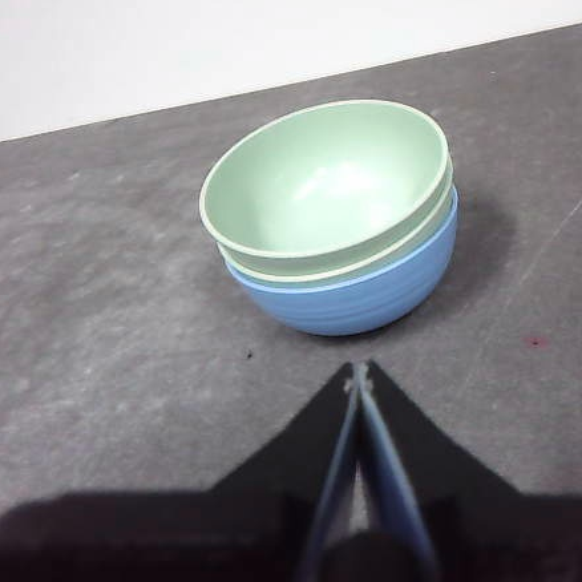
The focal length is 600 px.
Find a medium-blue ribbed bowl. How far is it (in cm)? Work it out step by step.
Location: (354, 306)
Edges: (262, 309), (453, 245)
Size in the image = √((453 - 262)² + (309 - 245)²) = 201 px
Real size ≈ 10.7 cm
Distance = focal length · real size / size in the image = 600 · 10.7 / 201 = 31.9 cm
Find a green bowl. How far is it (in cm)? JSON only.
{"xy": [336, 180], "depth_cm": 37.8}
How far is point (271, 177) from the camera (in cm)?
37.0
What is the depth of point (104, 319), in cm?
41.8
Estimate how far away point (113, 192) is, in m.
0.62
